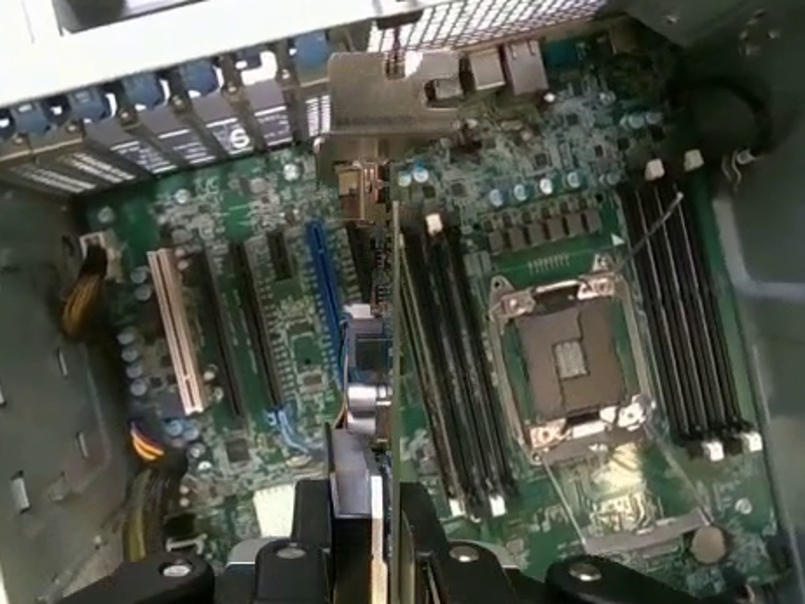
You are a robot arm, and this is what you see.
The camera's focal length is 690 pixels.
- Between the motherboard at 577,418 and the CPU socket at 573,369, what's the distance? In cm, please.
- That's roughly 2.5 centimetres.
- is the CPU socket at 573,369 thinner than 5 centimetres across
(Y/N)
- N
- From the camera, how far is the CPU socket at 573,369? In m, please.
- It's roughly 0.359 metres from the lens.
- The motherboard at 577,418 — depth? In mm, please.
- Around 358 millimetres.
